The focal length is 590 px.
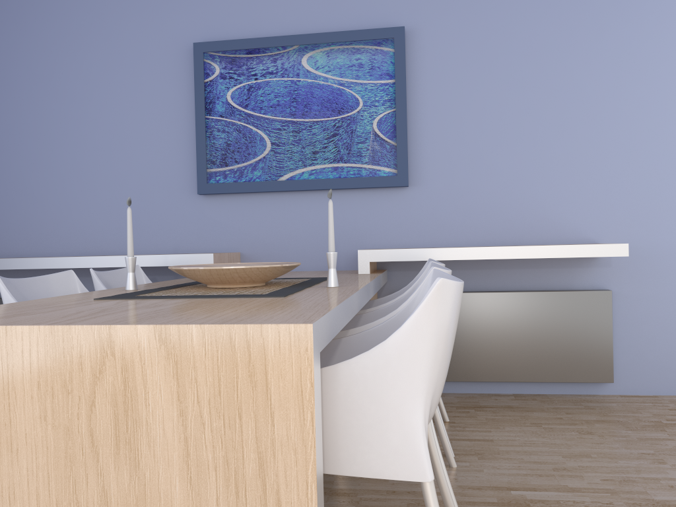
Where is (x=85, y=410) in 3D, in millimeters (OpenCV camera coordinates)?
(-503, 312, 1166)

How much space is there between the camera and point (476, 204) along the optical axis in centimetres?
333

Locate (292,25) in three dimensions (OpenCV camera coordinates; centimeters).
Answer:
(-27, -135, 347)

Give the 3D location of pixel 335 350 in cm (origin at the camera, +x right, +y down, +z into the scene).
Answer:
(-1, 28, 170)

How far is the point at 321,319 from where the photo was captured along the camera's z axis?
1.19 m

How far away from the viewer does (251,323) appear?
3.67ft

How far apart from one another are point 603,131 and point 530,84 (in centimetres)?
47

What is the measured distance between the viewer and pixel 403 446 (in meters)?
1.23

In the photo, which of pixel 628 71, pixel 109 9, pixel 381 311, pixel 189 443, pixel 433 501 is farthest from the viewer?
pixel 109 9

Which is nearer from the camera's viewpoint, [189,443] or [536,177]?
[189,443]

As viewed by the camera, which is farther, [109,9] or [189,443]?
[109,9]

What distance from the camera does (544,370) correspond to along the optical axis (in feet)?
10.6

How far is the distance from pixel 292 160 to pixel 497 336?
1.53 m

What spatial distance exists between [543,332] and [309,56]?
205 centimetres

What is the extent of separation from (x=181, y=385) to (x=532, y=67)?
9.40ft

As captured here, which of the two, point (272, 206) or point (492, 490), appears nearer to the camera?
point (492, 490)

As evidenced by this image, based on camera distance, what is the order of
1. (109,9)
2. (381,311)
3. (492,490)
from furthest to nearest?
(109,9) → (381,311) → (492,490)

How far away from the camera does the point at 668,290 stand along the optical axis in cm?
319

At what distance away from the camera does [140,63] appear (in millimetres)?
3609

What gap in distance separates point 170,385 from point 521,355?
8.22 feet

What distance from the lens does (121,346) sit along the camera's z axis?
45.4 inches

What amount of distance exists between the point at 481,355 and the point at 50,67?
3.17 metres

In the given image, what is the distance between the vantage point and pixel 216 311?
1347 mm
